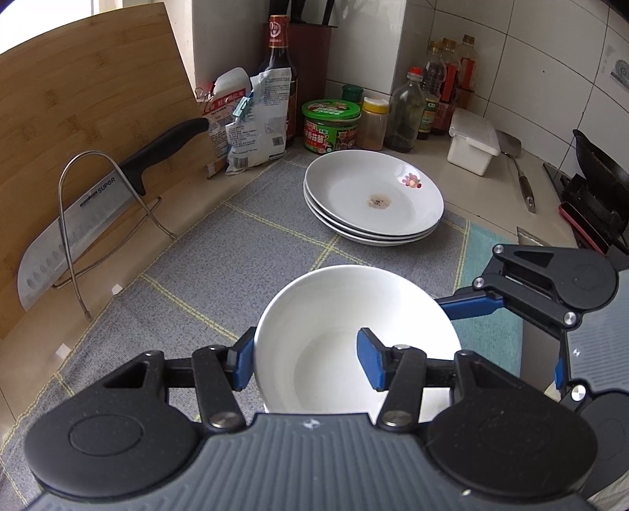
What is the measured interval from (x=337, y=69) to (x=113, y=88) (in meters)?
0.436

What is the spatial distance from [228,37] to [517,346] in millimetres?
612

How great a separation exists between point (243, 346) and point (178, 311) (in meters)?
0.181

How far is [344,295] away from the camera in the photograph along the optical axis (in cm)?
16.6

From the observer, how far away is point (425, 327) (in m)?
0.152

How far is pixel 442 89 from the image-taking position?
1.762 feet

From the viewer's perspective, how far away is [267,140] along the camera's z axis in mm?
423

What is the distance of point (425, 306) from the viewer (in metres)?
0.153

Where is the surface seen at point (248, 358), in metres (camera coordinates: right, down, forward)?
(-0.026, 0.039, 0.115)

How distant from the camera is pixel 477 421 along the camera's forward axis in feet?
0.177

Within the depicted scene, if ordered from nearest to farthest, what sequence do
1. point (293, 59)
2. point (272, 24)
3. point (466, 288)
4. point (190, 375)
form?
point (190, 375) → point (466, 288) → point (272, 24) → point (293, 59)

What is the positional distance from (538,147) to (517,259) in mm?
911

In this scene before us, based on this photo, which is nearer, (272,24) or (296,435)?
(296,435)

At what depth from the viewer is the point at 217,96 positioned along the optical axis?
383mm

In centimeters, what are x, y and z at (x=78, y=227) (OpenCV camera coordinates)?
(-22.7, -3.5, 21.8)

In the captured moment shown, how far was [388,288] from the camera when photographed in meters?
0.163

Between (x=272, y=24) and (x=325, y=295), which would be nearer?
(x=325, y=295)

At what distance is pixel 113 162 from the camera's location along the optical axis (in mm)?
226

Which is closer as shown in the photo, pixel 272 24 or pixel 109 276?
pixel 109 276

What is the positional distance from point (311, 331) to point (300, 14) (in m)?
0.576

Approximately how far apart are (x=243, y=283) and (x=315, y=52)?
1.417 feet

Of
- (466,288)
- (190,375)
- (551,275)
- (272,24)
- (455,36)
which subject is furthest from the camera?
(455,36)

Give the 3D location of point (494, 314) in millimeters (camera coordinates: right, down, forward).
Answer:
(213, 59, 291)
